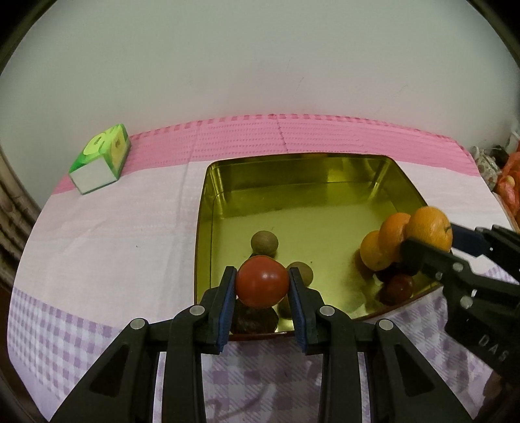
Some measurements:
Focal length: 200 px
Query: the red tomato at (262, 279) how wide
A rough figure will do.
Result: 0.03 metres.
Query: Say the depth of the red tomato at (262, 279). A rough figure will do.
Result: 0.10 metres.
